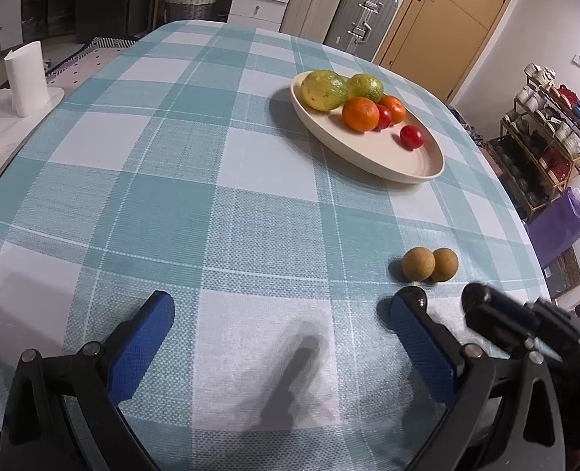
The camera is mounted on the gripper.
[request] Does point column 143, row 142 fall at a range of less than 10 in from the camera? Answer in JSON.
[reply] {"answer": true}
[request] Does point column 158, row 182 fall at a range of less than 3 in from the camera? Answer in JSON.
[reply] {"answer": false}
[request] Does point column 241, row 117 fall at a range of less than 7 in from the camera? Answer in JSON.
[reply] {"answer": false}
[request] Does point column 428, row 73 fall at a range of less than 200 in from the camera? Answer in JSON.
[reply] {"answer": true}
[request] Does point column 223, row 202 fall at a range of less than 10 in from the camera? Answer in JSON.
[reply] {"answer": true}
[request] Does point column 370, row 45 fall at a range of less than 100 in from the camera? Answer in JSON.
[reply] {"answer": true}
